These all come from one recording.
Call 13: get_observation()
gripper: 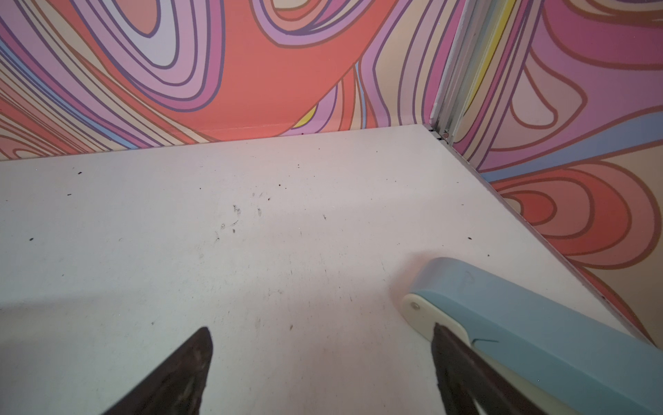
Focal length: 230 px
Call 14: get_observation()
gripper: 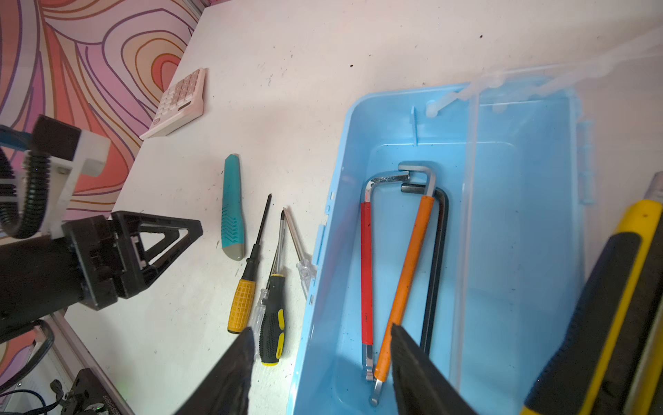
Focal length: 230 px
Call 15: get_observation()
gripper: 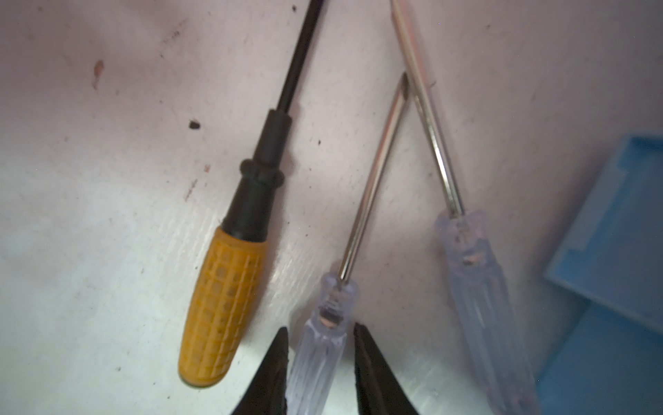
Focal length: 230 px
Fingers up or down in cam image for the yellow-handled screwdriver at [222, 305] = up
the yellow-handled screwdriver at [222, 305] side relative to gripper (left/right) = left
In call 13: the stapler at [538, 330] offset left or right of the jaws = right: 5 inches
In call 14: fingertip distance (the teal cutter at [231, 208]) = 10 inches
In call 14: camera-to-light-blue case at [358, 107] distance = 8 inches
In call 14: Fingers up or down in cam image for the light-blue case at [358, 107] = up
